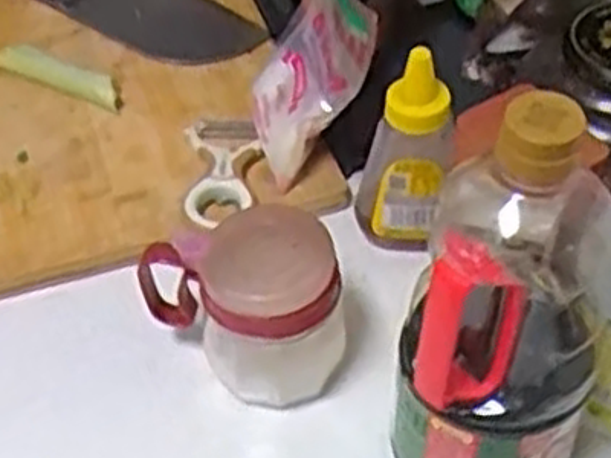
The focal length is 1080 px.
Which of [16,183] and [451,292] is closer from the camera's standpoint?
[451,292]

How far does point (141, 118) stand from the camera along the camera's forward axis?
82.7cm

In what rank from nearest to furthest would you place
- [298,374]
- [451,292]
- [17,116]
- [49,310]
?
[451,292] → [298,374] → [49,310] → [17,116]

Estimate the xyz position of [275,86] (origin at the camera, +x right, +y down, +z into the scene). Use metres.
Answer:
(-0.022, -0.103, 0.789)

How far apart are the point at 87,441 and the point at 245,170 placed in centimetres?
22.4

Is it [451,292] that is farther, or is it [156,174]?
[156,174]

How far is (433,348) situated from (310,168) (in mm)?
287

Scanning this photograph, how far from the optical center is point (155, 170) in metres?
0.78

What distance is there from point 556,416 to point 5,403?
0.35 m

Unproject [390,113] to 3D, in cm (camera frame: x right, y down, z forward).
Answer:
(5.3, -7.2, 67.6)

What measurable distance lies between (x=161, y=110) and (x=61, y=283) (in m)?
0.17

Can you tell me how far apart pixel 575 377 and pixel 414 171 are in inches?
8.30

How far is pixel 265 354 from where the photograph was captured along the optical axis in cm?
64.8

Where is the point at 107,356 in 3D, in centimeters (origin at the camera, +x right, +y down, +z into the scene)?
(-12.9, 8.3, 70.0)

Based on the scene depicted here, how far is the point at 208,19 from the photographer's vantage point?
0.93 metres

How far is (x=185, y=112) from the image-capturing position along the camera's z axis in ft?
2.72

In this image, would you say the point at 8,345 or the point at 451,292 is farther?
the point at 8,345

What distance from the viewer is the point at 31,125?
0.82 meters

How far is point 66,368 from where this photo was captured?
0.70m

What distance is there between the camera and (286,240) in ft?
2.01

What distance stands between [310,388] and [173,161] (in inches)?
8.31

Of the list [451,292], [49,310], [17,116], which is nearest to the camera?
[451,292]

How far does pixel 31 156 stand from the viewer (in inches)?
31.73
